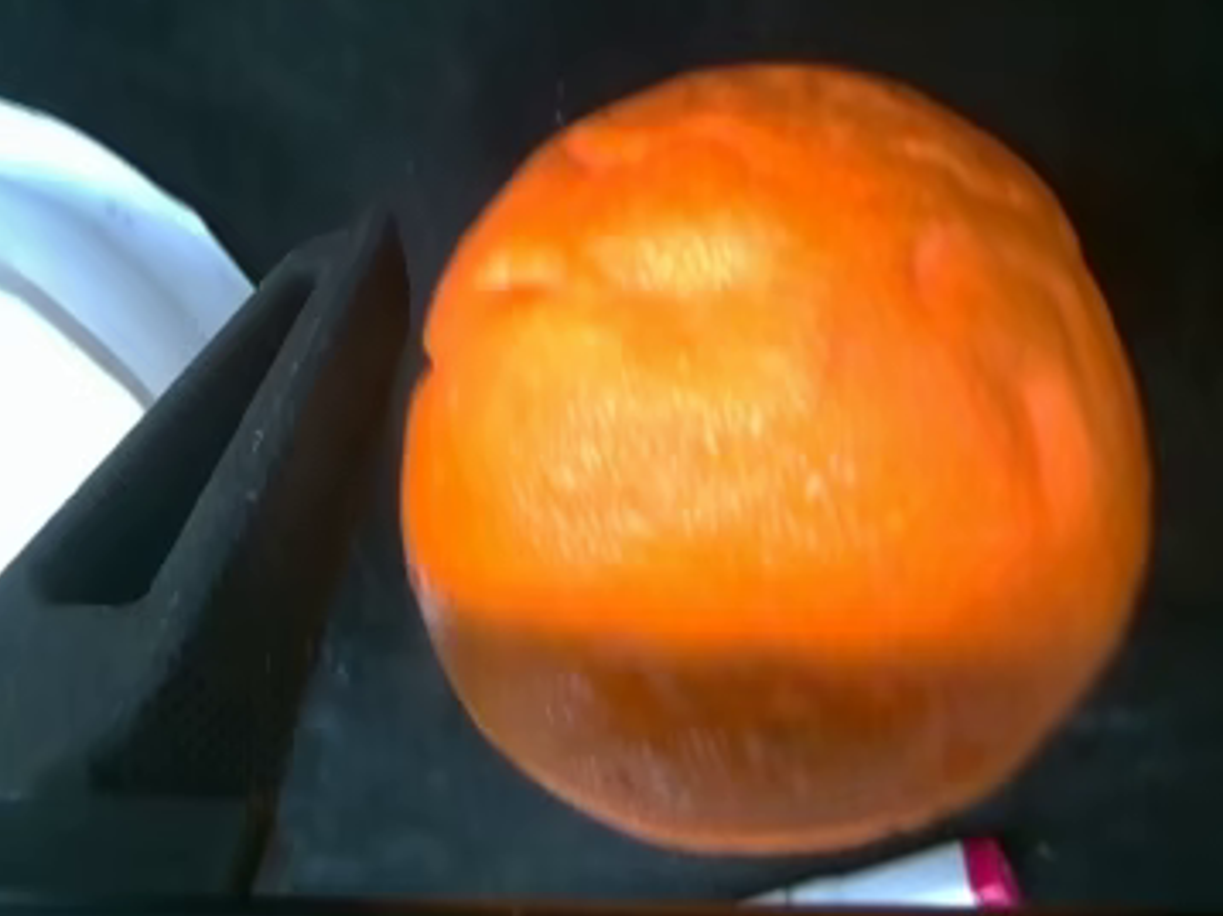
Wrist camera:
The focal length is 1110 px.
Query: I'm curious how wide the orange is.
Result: 61 mm
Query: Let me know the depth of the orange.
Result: 78 mm
